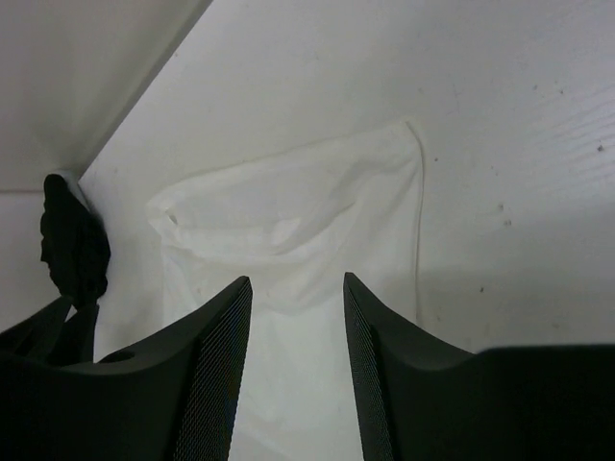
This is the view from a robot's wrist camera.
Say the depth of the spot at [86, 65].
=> 42.1 cm.
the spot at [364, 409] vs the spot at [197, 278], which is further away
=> The spot at [197, 278].
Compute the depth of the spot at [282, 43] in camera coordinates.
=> 26.8 cm.
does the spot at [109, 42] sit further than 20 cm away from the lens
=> Yes.
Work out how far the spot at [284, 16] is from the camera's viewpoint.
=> 26.4 cm.
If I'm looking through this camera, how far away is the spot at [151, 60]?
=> 41.3 cm.
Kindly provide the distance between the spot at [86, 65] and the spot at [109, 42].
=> 5.1 cm.
